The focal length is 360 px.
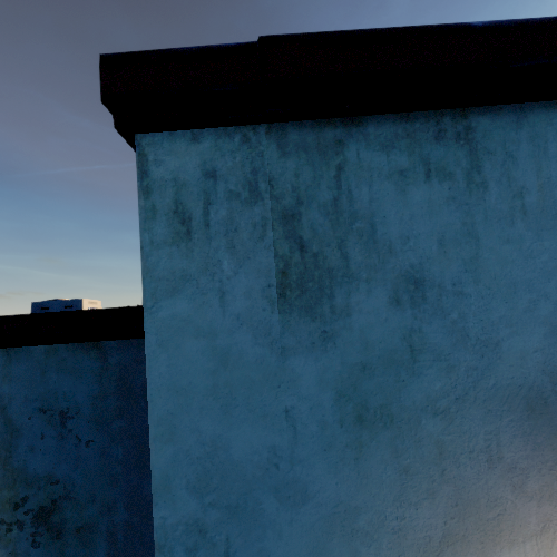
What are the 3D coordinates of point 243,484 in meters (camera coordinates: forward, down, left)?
(1.24, 0.74, 0.13)

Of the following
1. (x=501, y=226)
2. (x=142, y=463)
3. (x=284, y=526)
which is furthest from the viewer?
(x=142, y=463)

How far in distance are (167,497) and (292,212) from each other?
114cm

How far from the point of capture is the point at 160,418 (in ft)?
4.17

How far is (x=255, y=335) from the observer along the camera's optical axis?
1303mm

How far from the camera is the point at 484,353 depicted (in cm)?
128

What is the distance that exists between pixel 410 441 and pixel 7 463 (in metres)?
3.22

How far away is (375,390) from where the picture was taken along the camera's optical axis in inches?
49.9

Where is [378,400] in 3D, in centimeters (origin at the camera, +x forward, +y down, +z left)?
(126, 44, -36)

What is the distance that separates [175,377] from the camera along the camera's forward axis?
4.23 feet

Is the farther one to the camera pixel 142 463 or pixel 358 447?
pixel 142 463

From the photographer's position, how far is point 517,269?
1315 mm

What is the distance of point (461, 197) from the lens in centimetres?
135

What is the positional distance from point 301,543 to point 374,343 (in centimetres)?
76

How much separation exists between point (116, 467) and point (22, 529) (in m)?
0.89

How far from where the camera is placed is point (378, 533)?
3.95ft

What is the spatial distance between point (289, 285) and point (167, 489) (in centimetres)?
86

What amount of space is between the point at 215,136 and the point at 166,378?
3.06 feet

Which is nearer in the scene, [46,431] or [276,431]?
[276,431]

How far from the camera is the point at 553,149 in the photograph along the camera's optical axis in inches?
53.9

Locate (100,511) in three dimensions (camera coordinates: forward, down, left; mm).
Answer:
(2730, 1868, 1422)

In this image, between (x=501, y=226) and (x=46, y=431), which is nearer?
(x=501, y=226)

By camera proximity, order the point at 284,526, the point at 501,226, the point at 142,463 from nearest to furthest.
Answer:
the point at 284,526, the point at 501,226, the point at 142,463
